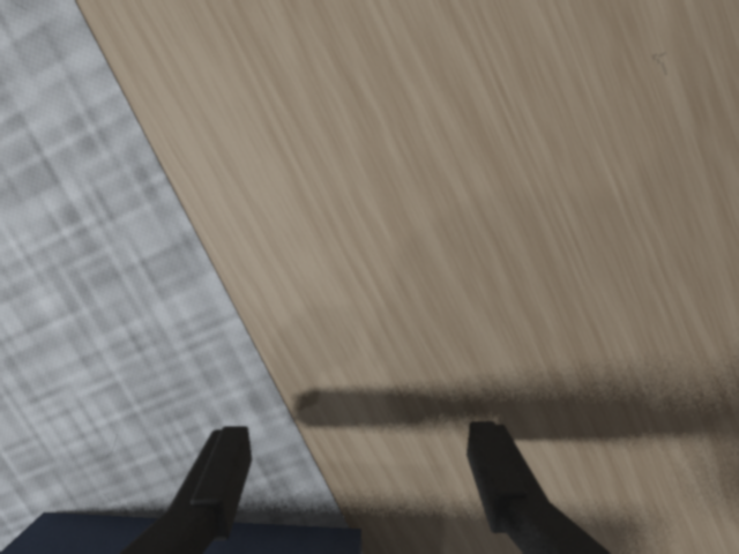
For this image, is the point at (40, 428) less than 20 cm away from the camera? Yes
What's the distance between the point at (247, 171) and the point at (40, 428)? 11.1 cm
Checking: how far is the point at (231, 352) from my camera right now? 12.6 cm
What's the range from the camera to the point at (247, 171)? 11.4 cm
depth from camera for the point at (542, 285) 11.4 cm
